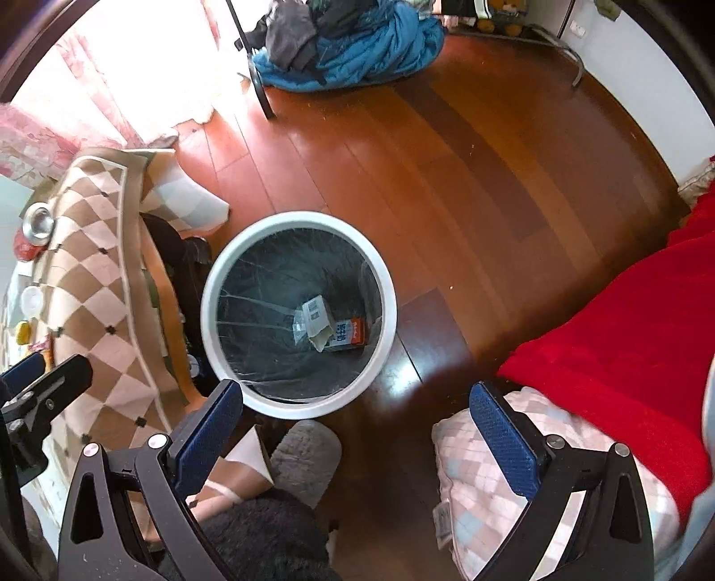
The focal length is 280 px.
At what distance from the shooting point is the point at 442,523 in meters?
0.190

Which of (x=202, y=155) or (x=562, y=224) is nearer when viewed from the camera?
(x=562, y=224)

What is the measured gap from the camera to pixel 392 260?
0.595 metres

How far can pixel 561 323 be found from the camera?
52.9cm

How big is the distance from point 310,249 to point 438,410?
41.3cm

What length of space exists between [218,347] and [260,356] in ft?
0.303

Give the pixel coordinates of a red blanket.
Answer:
[626, 335]

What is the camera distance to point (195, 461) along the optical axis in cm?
6.6

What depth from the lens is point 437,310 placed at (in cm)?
56.9

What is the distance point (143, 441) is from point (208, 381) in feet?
0.979

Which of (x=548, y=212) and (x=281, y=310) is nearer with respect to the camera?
(x=281, y=310)

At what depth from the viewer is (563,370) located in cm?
27.9

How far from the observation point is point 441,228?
595 mm

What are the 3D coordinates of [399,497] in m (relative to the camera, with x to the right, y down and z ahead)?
(0.101, 0.441, 0.510)

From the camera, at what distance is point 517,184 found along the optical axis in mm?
591

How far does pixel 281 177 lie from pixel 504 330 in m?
0.667

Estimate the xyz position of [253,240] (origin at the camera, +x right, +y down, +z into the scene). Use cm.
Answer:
(-13.5, -8.4, 34.5)

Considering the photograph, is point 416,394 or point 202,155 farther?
point 202,155
